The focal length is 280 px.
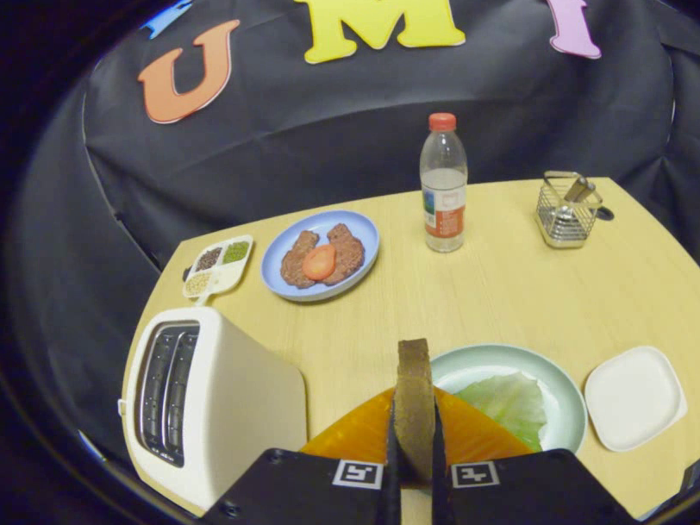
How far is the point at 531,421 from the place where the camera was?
0.185m

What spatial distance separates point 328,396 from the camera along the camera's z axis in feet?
0.961

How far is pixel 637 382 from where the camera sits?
0.154m

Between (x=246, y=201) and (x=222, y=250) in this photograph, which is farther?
(x=246, y=201)

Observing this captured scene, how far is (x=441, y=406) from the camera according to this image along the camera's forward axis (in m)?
0.108

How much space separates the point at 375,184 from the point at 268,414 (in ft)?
2.043

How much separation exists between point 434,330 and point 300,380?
0.178 m

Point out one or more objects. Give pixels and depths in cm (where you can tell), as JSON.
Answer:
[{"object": "wire basket", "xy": [567, 210]}, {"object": "wooden table", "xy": [515, 298], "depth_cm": 32.0}, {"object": "pale green round plate", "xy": [563, 389], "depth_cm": 19.2}, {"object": "blue plate", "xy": [360, 238], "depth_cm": 48.4}, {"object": "white toaster", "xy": [218, 402], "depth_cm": 15.7}, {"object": "water bottle", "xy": [444, 186]}]

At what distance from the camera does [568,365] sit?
0.728 feet

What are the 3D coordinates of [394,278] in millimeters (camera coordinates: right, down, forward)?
(66, 26, 410)

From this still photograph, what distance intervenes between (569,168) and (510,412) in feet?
2.553

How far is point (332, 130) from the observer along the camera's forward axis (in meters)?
0.585

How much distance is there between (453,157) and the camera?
0.304 m

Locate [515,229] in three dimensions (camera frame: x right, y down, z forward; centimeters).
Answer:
(28.2, -6.9, 41.7)

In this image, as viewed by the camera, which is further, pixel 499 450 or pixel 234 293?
pixel 234 293

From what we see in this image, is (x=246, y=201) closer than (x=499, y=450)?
No

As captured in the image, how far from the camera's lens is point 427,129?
0.563m

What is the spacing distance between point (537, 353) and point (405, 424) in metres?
0.218
